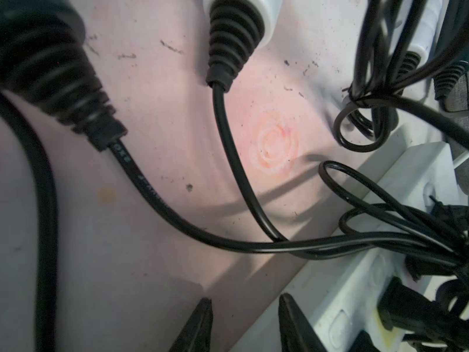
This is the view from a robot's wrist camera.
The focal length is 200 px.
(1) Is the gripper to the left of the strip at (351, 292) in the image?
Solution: yes
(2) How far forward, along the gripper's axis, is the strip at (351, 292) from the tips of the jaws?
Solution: approx. 0.3 in
